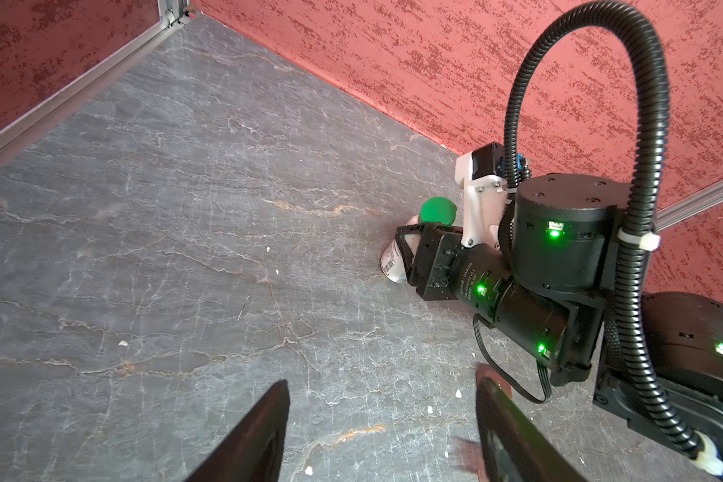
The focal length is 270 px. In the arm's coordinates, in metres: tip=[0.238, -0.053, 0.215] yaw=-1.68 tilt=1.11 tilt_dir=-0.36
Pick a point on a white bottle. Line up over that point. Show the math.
White bottle: at (392, 260)
Going straight down, the gripper lands at: (281, 420)
Offset right in the picture ≈ 0.102 m
Offset up in the picture ≈ 0.162 m
Picture right, in the arm's axes = (cos(yaw), sin(yaw)) = (cos(-1.68), sin(-1.68)) = (-0.109, -0.994)
Picture up, in the arm's axes = (-sin(yaw), cos(yaw)) = (0.994, -0.109)
Move = offset right × picture right + offset up × picture up = 0.102 × (-0.109, -0.994) + 0.162 × (0.994, -0.109) = (0.150, -0.119) m
New position = tip + move = (0.238, -0.053) + (0.150, -0.119) = (0.388, -0.172) m
Distance to move = √(0.150² + (-0.119)²) = 0.191 m
Lined up to begin with (within 0.02 m)? 0.191 ≥ 0.02, so no
